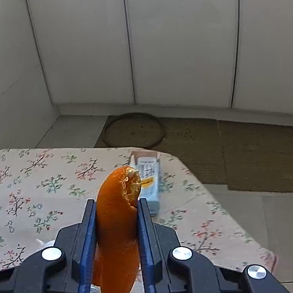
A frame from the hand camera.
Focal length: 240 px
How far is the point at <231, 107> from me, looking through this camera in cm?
95.9
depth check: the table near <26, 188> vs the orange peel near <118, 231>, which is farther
table
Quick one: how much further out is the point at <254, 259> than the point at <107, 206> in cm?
20.3
